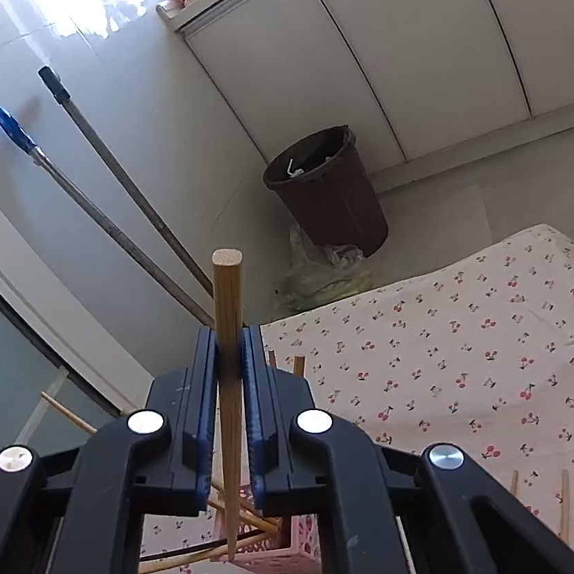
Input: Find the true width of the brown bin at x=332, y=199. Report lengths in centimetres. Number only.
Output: 21.6
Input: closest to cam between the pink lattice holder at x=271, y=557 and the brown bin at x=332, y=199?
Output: pink lattice holder
